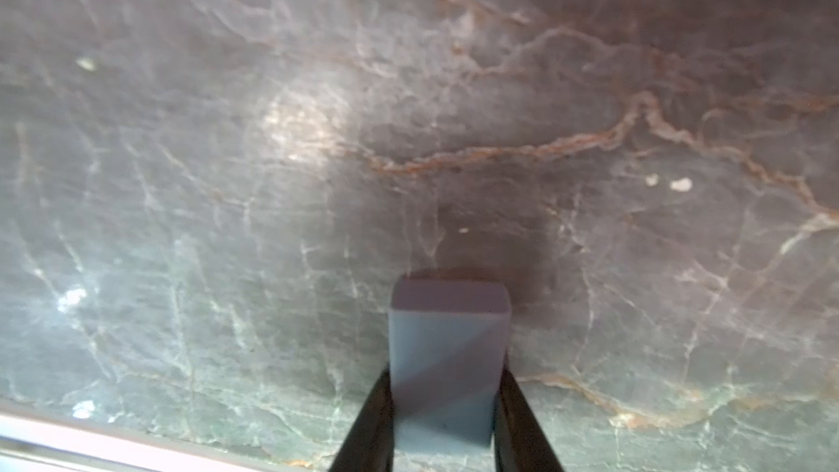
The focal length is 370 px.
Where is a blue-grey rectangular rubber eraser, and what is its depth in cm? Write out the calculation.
Pixel: (449, 318)
Edges: (390, 363), (502, 369)
Span in the image = sqrt((502 - 390)**2 + (369 - 363)**2) = 112 px
Real span ~ 2.5 cm
Depth = focal length * real span / span in the image = 370 * 2.5 / 112 = 8.3 cm
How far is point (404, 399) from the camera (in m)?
0.085
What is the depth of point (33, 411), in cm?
9.9
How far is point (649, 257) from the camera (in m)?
0.079
